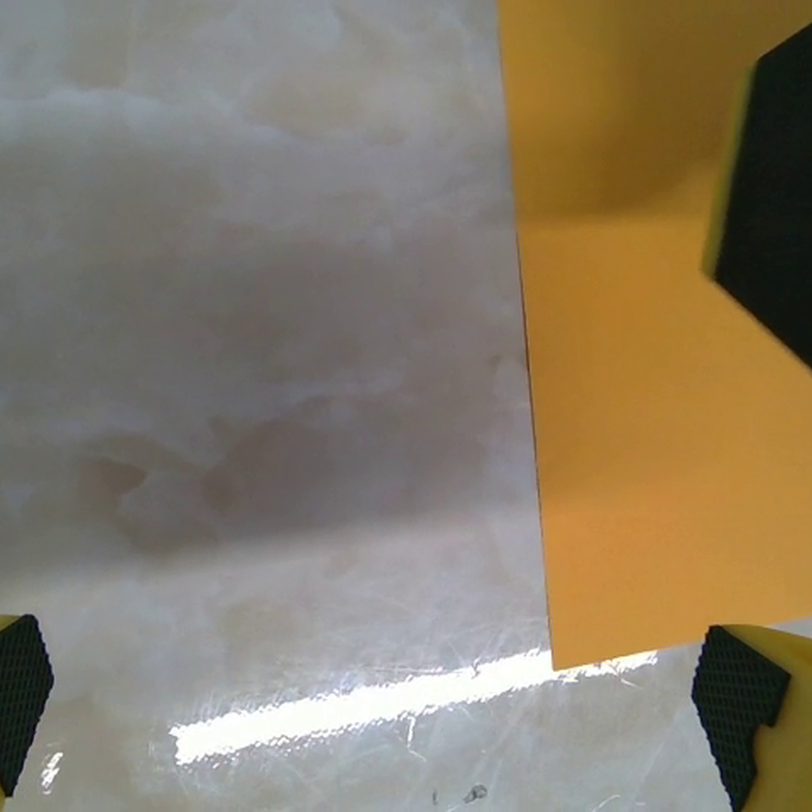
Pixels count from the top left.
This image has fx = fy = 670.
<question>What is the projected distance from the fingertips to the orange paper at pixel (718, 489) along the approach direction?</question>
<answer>7.2 cm</answer>
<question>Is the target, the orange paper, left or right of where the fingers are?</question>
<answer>right</answer>
